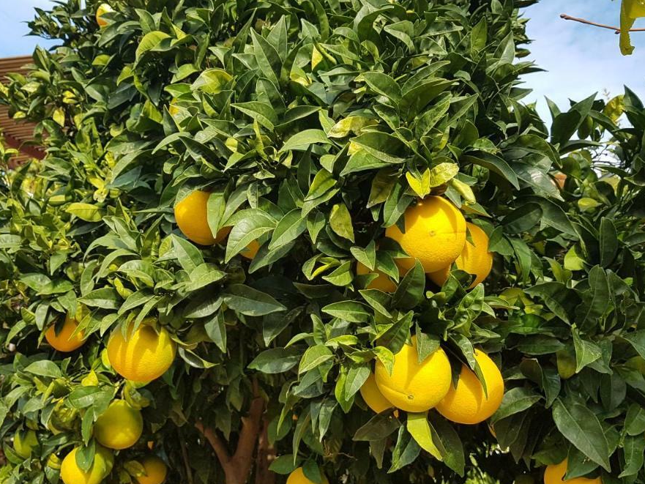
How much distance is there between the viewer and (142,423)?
56.3 inches

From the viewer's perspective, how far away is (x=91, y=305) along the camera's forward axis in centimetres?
116

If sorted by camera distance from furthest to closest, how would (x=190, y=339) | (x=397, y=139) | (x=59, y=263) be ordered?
(x=59, y=263), (x=190, y=339), (x=397, y=139)

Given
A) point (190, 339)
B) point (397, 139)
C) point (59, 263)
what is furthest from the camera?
point (59, 263)

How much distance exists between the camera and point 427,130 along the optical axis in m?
1.00

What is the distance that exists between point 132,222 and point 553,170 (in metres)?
0.87

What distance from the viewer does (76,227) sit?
151cm

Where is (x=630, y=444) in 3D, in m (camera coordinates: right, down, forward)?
(0.52, 0.34, 1.08)

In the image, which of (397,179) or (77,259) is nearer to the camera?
(397,179)

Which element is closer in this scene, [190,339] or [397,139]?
[397,139]

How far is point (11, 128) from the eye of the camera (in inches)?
331

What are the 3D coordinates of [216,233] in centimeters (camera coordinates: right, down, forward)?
(-18, -1, 106)

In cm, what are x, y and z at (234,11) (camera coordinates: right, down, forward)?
(-21, -54, 147)

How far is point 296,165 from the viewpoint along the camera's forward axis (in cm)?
113

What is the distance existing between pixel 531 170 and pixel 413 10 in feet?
1.60

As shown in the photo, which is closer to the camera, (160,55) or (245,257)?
(245,257)

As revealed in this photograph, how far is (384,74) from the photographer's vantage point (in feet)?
3.37

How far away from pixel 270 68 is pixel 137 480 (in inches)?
44.9

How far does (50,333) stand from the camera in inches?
57.7

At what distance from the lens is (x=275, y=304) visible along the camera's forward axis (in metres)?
1.10

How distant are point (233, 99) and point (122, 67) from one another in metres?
0.68

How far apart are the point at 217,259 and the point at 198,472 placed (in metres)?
0.90

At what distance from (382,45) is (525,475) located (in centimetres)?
105
